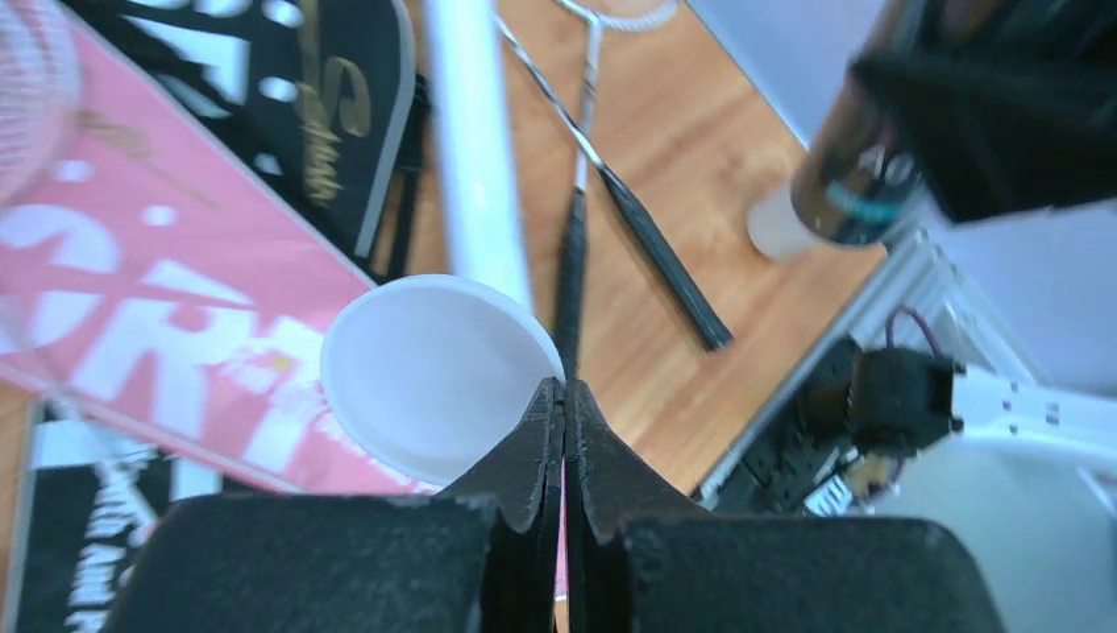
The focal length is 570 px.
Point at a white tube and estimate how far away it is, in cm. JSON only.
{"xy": [482, 227], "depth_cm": 45.2}
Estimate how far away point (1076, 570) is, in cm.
65.7
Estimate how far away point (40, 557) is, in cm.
34.6
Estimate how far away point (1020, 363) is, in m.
0.713
